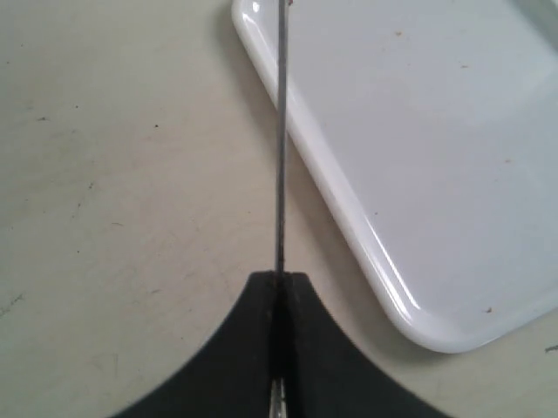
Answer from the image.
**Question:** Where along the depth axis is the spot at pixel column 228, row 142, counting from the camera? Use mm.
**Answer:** approx. 261mm

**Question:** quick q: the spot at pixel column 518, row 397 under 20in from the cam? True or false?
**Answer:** true

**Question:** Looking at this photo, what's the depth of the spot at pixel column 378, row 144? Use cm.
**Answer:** approx. 25.4cm

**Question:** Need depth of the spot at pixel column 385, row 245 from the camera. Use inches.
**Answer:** approx. 9.1in

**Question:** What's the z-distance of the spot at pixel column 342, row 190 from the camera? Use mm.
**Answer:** approx. 242mm

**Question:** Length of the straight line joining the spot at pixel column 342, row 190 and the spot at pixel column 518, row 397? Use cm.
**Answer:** approx. 13.0cm

